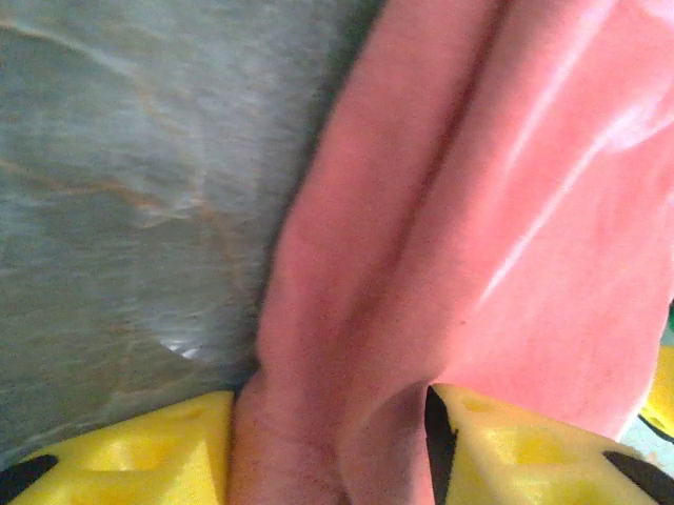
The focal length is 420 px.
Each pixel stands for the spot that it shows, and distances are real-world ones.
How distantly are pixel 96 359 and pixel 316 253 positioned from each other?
0.145ft

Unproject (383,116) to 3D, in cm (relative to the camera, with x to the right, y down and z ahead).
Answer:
(1.0, -2.7, 8.3)

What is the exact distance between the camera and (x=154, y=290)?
0.07 m

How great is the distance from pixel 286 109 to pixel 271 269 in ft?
0.10

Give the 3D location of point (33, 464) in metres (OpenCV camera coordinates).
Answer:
(-0.045, 0.032, 0.062)

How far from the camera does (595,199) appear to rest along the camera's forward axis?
132 mm

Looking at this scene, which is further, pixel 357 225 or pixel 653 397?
pixel 653 397

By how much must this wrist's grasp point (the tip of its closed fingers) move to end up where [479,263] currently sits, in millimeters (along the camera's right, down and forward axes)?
(32, -32, 1)

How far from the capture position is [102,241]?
0.06 meters

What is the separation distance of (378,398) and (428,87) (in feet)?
0.22

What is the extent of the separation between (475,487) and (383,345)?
3.4 centimetres

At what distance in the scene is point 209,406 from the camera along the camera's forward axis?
0.08 metres

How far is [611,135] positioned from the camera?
0.12 meters

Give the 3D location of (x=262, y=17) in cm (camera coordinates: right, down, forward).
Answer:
(-1.1, -3.7, 6.4)

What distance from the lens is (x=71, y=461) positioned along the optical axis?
63 mm

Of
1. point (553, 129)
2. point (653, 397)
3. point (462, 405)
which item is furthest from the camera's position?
point (653, 397)

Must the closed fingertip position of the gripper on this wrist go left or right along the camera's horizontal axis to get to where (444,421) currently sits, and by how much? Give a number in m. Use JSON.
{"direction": "right", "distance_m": 0.021}

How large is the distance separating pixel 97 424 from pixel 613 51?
148 millimetres

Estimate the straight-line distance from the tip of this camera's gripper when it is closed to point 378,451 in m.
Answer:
0.02

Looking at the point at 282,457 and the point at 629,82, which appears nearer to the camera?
the point at 282,457

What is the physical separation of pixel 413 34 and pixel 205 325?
6.9 cm

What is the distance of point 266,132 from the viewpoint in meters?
0.07

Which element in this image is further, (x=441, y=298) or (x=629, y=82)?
(x=629, y=82)

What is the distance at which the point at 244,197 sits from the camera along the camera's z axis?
0.243ft

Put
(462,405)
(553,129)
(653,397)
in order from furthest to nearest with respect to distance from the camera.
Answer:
(653,397)
(553,129)
(462,405)

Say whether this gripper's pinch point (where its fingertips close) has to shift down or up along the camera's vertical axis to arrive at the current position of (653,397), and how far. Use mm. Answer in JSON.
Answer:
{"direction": "down", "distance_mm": 51}

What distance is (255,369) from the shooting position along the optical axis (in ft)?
0.30
